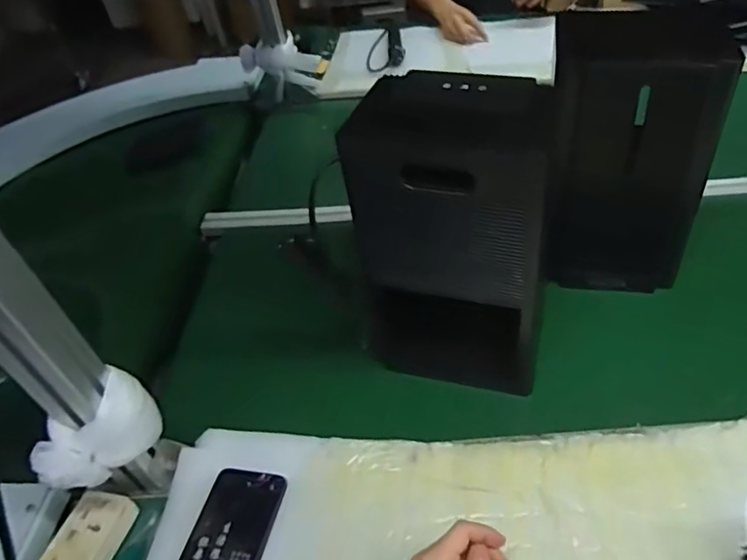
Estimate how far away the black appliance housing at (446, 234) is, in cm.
61.8
